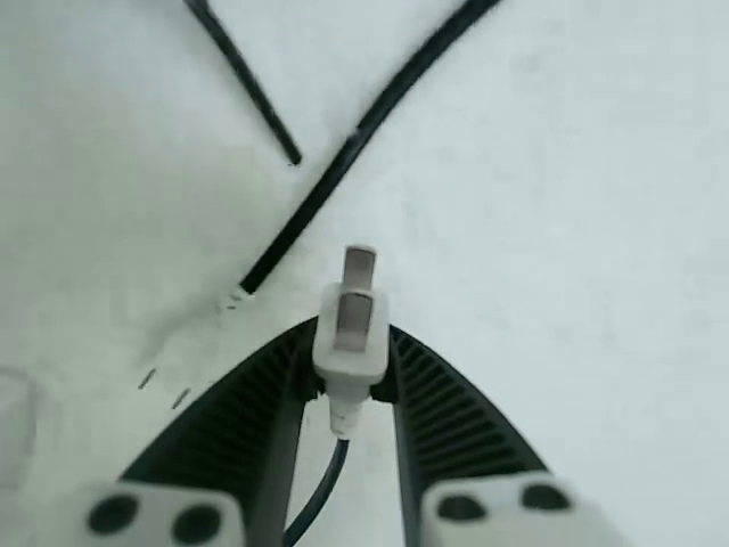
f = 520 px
the depth at point [37, 475]? In cm, please.
=> 21.2
depth from camera for point [475, 309]
In cm, please.
=> 16.6
Now determine: point [83, 41] or point [448, 432], which is farther from the camera?
=> point [83, 41]
Check if point [239, 302] is closer to camera than point [488, 19]. Answer yes or no.
=> No.
how far away is point [609, 84] from the camera in this shot
In cm, please.
=> 13.6
